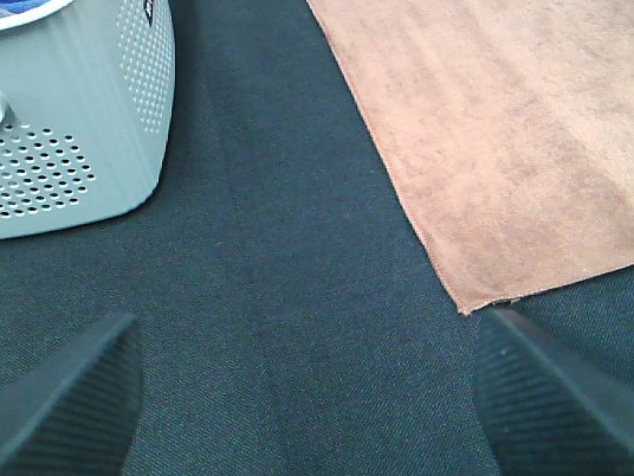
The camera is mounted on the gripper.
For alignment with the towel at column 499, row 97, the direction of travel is right.
